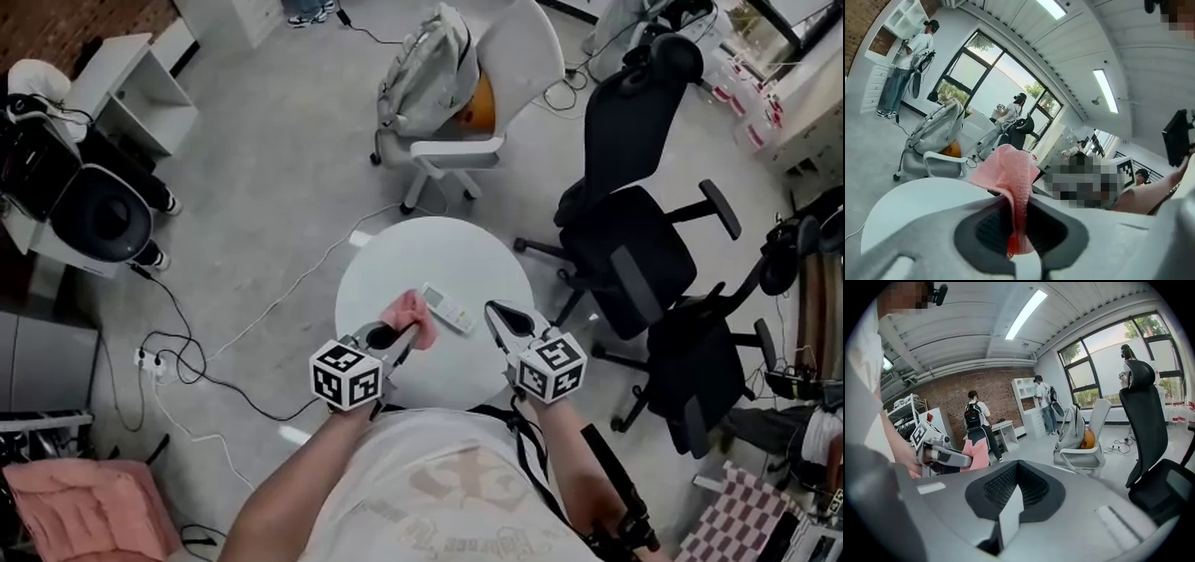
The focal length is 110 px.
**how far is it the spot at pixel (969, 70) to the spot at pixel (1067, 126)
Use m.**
3.75 meters

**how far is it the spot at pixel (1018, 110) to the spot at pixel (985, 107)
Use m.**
1.45 meters

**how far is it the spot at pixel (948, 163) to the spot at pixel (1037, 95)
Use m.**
3.43 meters

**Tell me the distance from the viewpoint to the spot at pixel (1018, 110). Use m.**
1.90 meters

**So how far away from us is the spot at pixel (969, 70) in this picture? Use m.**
2.38 meters

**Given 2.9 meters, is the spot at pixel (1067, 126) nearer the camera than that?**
nope

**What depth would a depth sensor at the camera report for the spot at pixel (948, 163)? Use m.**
0.68 meters

